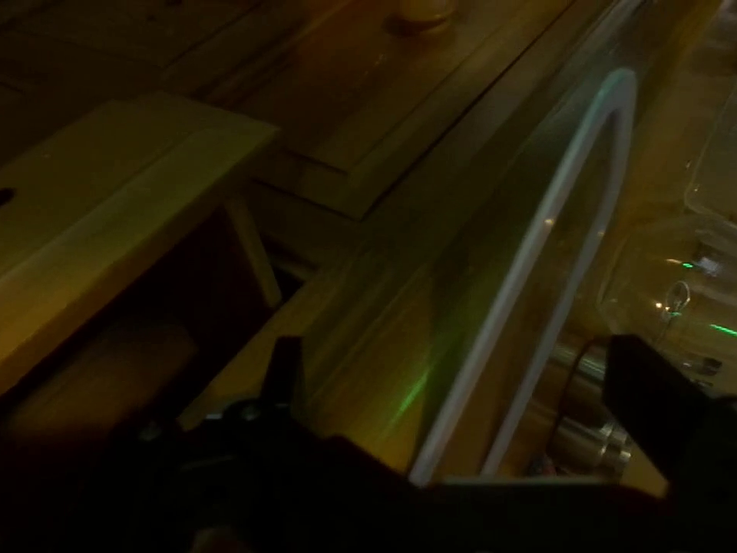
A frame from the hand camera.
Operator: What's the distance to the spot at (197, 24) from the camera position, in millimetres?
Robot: around 522 mm
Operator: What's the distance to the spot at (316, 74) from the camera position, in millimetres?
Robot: around 409 mm
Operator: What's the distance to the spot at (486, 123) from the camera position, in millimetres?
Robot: around 347 mm
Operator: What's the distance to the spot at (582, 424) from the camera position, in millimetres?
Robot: around 405 mm
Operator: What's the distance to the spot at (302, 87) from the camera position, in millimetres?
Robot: around 402 mm
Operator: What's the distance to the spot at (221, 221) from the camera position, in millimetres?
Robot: around 248 mm
